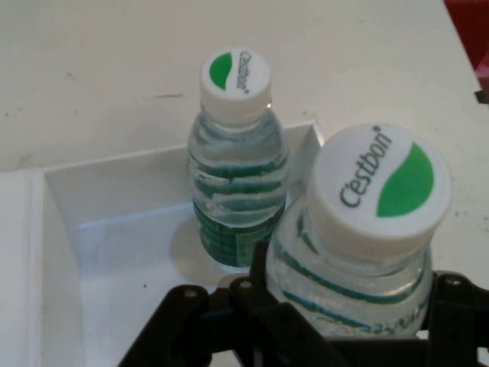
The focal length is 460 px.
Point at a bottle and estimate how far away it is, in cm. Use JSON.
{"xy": [238, 152], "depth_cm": 22.6}
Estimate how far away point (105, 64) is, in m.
0.483
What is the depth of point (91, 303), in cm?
34.6
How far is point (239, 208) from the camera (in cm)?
25.6
